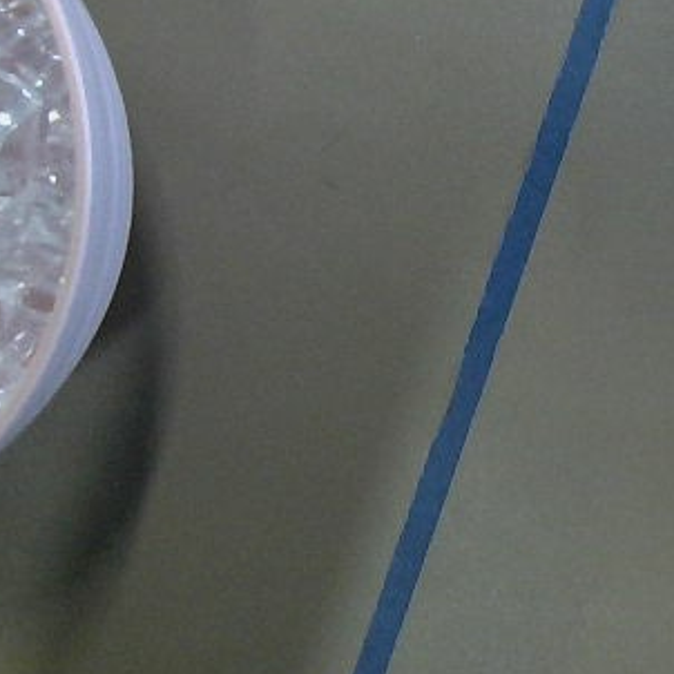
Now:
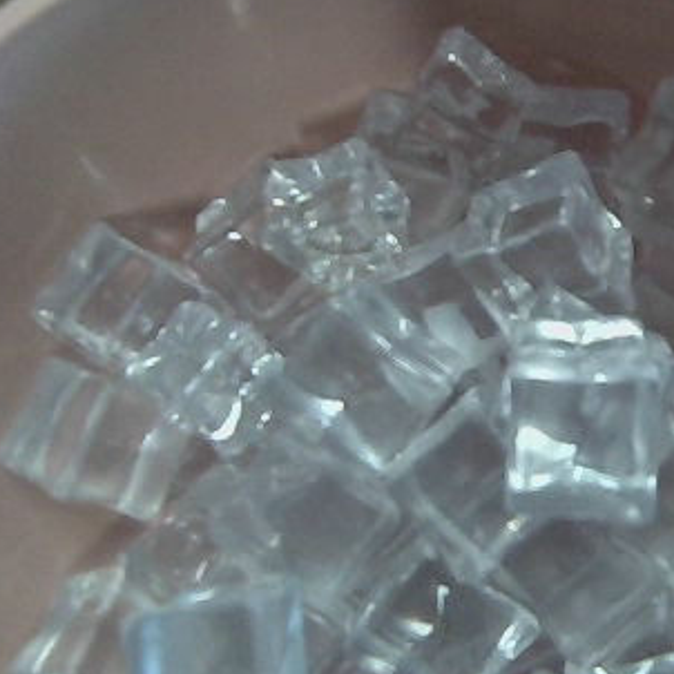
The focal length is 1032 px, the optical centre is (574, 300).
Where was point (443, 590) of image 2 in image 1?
out of view
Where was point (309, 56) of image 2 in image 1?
out of view
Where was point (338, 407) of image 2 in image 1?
out of view
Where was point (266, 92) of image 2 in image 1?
out of view
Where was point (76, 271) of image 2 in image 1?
out of view
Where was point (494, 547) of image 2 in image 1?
out of view
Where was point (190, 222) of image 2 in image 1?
out of view
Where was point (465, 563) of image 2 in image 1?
out of view
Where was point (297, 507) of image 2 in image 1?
out of view
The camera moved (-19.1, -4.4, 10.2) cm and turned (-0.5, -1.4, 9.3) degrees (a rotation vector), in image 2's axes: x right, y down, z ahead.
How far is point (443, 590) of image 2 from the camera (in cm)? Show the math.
Same point in image 1: out of view, so can't triangulate
Estimated depth ≈ 17.4 cm
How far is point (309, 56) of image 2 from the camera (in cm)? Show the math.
Same point in image 1: out of view, so can't triangulate
Estimated depth ≈ 17.1 cm
